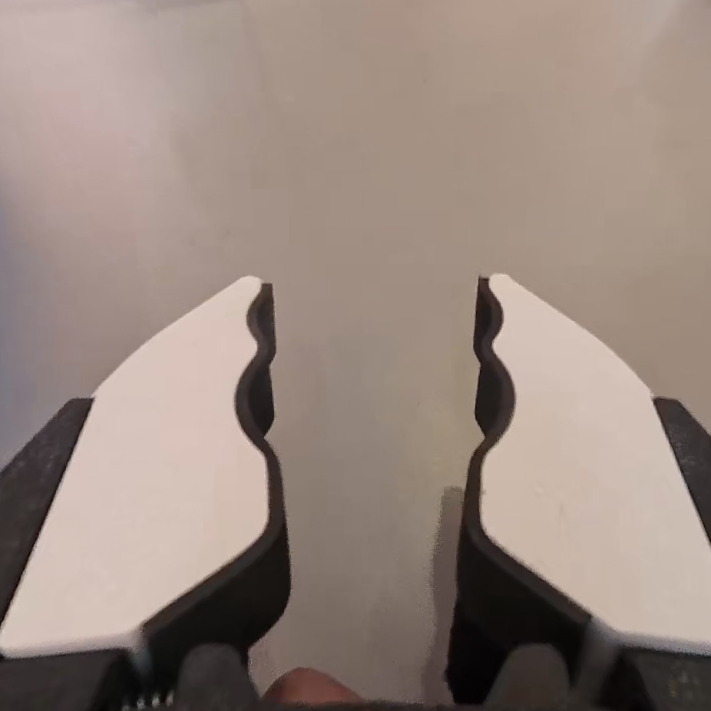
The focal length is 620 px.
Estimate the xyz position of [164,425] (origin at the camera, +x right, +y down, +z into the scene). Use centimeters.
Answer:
(-2.6, 0.9, 8.8)

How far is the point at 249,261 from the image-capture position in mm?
231

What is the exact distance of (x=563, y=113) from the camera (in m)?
0.260

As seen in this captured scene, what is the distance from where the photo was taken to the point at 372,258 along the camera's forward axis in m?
0.226

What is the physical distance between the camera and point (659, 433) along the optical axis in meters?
0.084

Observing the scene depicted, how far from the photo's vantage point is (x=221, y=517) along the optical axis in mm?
75

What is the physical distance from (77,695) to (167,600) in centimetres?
1.1

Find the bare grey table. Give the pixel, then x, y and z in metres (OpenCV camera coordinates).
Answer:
[442, 109], at (0.039, -0.110, 0.267)

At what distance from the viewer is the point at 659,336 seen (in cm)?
19.8

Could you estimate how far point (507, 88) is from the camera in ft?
0.891

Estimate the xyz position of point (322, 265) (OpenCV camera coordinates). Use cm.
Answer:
(-1.1, -3.4, 22.6)

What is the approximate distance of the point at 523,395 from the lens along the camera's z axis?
0.092m
